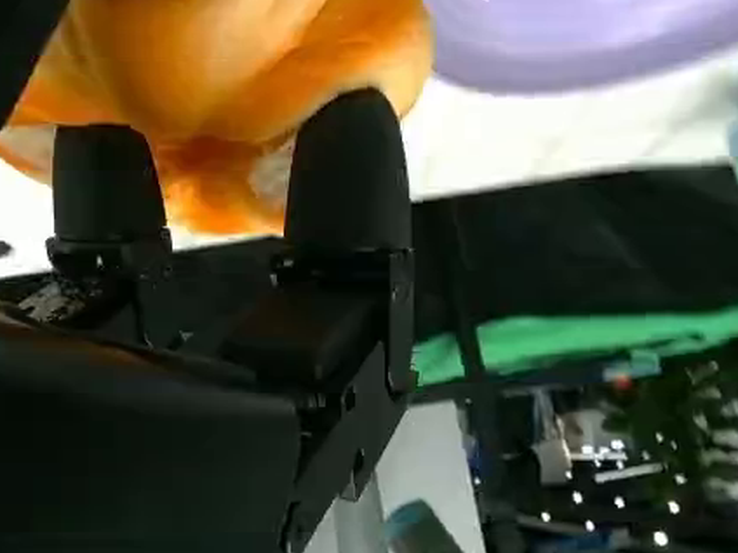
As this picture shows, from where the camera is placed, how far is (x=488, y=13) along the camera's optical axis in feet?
0.823

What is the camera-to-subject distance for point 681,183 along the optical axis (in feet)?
2.823

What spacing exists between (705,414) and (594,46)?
3.483 meters

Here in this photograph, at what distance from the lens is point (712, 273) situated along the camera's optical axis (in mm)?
849

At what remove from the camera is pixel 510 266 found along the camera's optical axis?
0.821 m

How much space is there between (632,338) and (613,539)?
3.668 meters

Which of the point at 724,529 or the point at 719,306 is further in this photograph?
the point at 724,529

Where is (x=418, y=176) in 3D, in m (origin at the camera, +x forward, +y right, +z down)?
(0.467, 0.033, -0.069)

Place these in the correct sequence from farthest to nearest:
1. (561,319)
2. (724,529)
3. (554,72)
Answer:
(724,529), (561,319), (554,72)

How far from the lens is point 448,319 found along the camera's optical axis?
81.5 centimetres

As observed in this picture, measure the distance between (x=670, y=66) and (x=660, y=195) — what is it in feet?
2.009

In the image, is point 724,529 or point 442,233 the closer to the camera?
point 442,233

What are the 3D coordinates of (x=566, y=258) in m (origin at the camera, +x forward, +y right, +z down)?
(0.830, 0.232, -0.023)

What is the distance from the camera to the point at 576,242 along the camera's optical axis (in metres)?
0.834

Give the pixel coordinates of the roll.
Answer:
(234, 25)

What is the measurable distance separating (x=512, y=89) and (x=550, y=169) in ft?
0.762

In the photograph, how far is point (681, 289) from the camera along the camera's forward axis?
2.760 ft

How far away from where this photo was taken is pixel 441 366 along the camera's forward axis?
85.7cm
